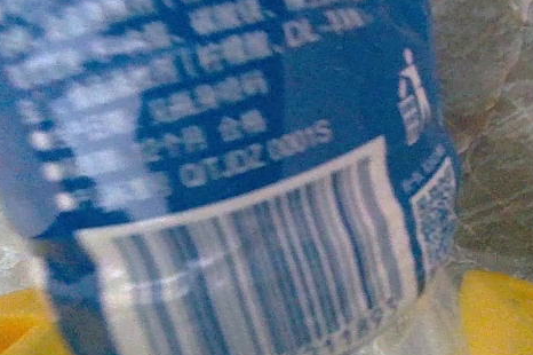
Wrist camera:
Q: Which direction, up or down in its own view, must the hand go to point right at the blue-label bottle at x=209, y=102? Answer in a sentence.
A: To line up on the blue-label bottle at x=209, y=102, the camera view shows the gripper should go up.
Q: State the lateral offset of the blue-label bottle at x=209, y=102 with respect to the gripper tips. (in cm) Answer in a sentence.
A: Lining my fingers up with the blue-label bottle at x=209, y=102 takes a sideways move of 0.9 centimetres to the left.
